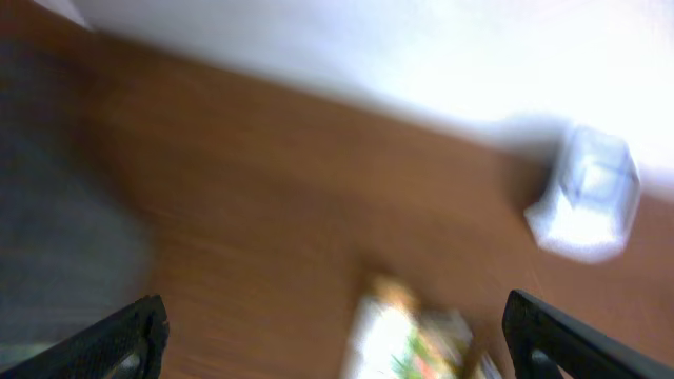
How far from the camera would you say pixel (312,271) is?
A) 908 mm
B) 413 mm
B)
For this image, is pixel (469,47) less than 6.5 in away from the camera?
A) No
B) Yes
A)
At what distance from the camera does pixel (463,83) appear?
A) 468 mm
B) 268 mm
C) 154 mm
A)
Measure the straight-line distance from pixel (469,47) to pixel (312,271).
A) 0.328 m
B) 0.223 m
A)
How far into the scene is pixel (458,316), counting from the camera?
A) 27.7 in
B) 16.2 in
B)
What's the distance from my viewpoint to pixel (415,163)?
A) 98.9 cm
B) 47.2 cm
B)
